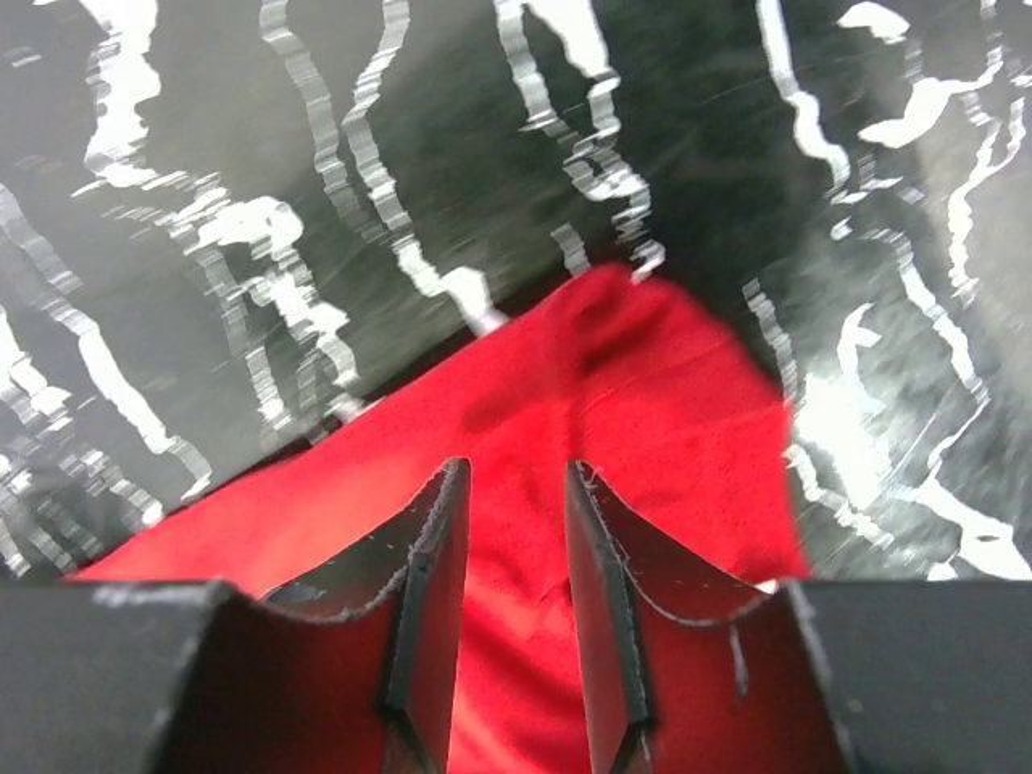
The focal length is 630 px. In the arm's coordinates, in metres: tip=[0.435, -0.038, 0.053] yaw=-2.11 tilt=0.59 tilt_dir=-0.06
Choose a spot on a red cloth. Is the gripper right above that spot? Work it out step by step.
Red cloth: pixel (618, 378)
Going straight down, the gripper lands at: (552, 421)
Offset right in the image ~ 0.017 m
Offset up in the image ~ 0.014 m
Image right, in the arm's axes = (cos(yaw), sin(yaw)) = (cos(-2.11), sin(-2.11)) = (-0.513, -0.858)
Image up, in the arm's axes = (-sin(yaw), cos(yaw)) = (0.858, -0.513)
Move = offset right * image right + offset up * image up = 0.017 * (-0.513, -0.858) + 0.014 * (0.858, -0.513) = (0.003, -0.022) m
Target = tip + move = (0.435, -0.038) + (0.003, -0.022) = (0.438, -0.060) m
Distance to move = sqrt(0.003**2 + (-0.022)**2) = 0.022 m
Lined up (within 0.02 m)? 0.022 >= 0.02, so no
